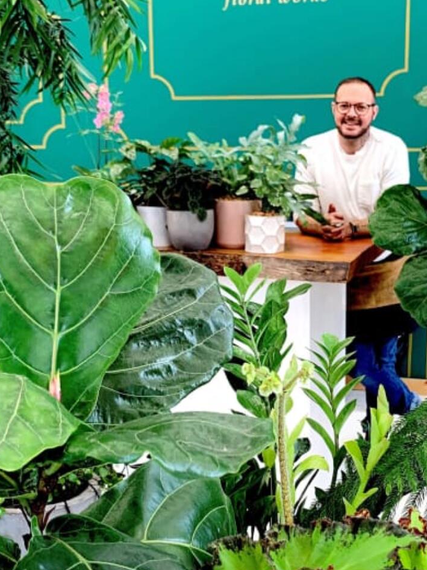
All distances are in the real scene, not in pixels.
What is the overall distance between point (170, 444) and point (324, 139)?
3.87 m

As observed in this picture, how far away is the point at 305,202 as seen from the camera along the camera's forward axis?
2746 mm

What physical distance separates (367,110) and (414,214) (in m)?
3.00

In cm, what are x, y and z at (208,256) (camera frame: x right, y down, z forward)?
(-2, -9, 256)

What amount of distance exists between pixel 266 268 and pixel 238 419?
226cm

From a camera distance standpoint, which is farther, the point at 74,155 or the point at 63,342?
the point at 74,155

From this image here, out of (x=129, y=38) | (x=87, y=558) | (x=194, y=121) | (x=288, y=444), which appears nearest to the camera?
(x=87, y=558)

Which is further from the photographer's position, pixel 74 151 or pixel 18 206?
pixel 74 151

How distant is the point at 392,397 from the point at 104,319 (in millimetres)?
3360

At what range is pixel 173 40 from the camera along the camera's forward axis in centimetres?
459

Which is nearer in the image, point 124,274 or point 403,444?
point 124,274

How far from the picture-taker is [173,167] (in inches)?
103

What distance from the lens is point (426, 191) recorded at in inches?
162

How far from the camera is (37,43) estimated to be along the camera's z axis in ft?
3.98

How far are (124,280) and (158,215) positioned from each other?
223 cm

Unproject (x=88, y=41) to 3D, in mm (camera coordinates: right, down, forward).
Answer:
(-733, -1425, 4847)

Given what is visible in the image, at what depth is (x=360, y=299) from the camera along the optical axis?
3.37 m

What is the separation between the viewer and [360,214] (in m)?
3.99

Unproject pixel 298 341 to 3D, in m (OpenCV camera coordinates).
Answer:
(0.26, 0.18, 2.57)

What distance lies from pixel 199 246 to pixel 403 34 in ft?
7.15

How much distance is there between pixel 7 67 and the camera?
4.15ft

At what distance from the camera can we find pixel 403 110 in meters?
4.22

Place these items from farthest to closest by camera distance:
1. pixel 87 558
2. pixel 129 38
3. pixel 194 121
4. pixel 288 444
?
pixel 194 121 > pixel 129 38 > pixel 288 444 > pixel 87 558
